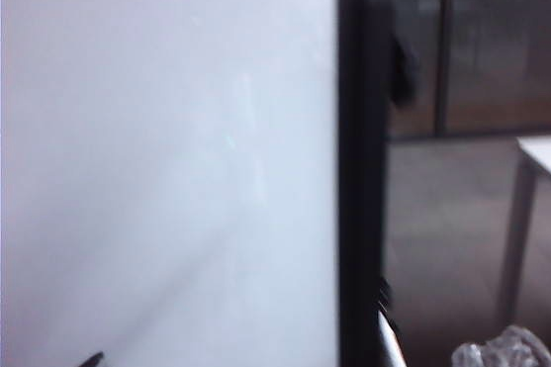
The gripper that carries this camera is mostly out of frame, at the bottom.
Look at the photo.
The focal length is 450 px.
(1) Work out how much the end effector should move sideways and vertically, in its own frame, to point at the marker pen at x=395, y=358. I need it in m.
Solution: 0.07 m to the right / 0.25 m down
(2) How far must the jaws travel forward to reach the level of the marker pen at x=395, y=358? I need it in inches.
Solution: 7 in
